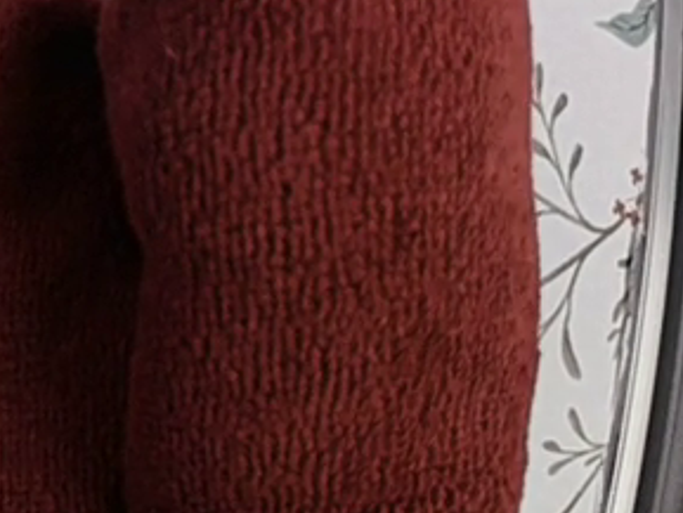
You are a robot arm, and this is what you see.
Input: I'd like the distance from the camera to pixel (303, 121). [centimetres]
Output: Approx. 6.7 centimetres.
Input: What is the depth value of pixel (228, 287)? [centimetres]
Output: Approx. 6.9 centimetres.
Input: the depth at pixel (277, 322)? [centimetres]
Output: Approx. 6.9 centimetres.
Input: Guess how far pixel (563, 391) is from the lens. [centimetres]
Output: Approx. 15.3 centimetres.
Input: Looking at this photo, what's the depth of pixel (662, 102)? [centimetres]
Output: Approx. 18.3 centimetres.
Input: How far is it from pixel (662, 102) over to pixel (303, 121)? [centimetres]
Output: Approx. 14.4 centimetres.
